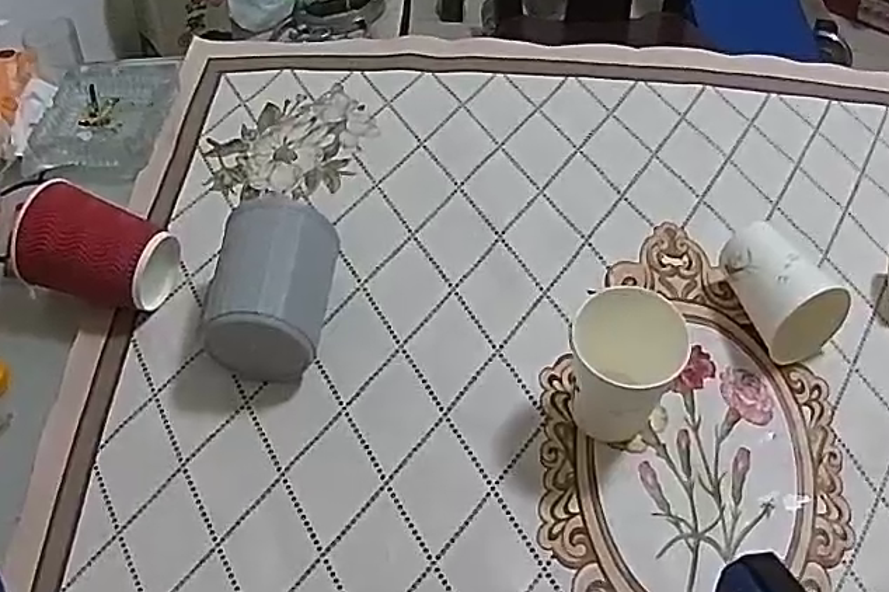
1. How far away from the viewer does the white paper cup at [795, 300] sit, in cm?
Around 52.5 centimeters.
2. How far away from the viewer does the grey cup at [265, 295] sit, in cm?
Around 55.3 centimeters.
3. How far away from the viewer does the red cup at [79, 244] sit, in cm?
Around 60.8 centimeters.
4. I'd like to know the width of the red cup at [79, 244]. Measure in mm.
I'd put it at 73 millimeters.
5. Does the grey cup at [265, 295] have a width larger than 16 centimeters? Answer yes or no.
no
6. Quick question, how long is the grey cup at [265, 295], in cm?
12.6 centimeters or so.
